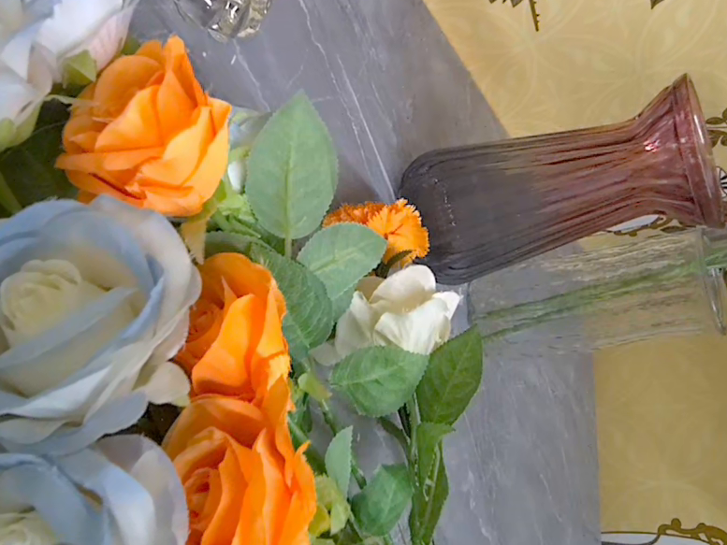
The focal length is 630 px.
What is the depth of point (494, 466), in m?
0.55
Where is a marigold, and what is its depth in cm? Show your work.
Location: (405, 220)
Endpoints: (349, 205), (428, 245)
Size in pixels = √((428 − 349)² + (245 − 205)²) = 89 px
Physical size ≈ 5.5 cm
Depth = focal length × physical size / size in pixels = 630 × 5.5 / 89 = 38.9 cm
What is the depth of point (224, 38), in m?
0.36
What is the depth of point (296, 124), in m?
0.28
